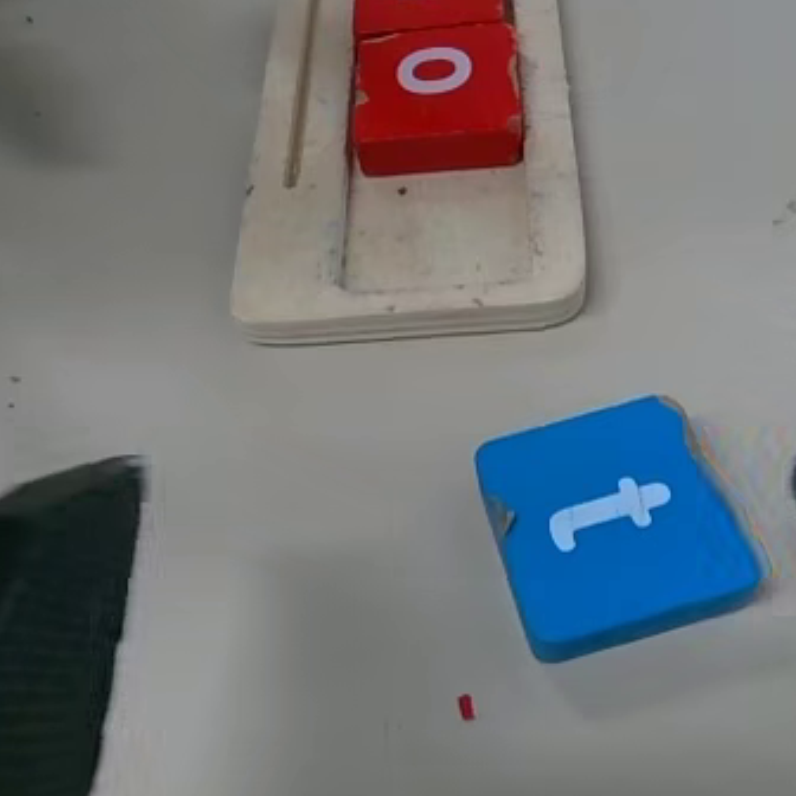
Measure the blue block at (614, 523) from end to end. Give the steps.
Real size ≈ 3.1 cm
Edges: (502, 559), (719, 491)
Size in the image = √((719 − 502)² + (559 − 491)²) = 227 px
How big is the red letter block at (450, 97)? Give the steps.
Real size ≈ 3.2 cm
Edges: (353, 106), (518, 92)
Size in the image = √((518 − 353)² + (106 − 92)²) = 166 px
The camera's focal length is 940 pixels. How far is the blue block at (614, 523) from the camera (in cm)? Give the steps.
Distance = focal length × real size ÷ size in the image = 940 × 3.1 ÷ 227 = 12.8 cm
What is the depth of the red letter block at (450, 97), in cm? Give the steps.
Distance = focal length × real size ÷ size in the image = 940 × 3.2 ÷ 166 = 18.1 cm
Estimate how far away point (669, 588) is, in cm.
11.9
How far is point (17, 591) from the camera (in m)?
0.068
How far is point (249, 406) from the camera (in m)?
0.158
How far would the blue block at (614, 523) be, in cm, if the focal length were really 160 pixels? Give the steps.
Distance = focal length × real size ÷ size in the image = 160 × 3.1 ÷ 227 = 2.2 cm
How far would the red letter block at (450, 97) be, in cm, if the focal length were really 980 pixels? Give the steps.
Distance = focal length × real size ÷ size in the image = 980 × 3.2 ÷ 166 = 18.9 cm
